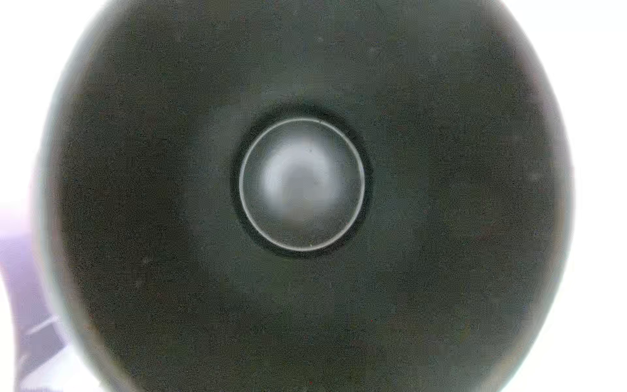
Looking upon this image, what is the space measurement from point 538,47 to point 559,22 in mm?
26

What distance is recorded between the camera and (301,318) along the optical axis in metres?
0.101

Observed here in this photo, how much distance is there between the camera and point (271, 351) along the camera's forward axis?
0.272 feet

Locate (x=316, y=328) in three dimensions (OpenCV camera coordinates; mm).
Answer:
(5, 56, 95)

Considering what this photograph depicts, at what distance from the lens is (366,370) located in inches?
2.88

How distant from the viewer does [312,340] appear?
3.50 inches

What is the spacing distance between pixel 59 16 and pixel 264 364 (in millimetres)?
230

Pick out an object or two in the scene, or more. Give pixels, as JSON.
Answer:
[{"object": "blurred black cup", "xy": [136, 203]}]

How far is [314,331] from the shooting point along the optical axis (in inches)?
3.70

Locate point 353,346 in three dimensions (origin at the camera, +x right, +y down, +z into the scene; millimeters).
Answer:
(18, 55, 83)

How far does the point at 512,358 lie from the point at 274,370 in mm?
71

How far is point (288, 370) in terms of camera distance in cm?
6.0

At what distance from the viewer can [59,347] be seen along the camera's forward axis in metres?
0.132

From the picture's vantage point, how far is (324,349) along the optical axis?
0.241ft
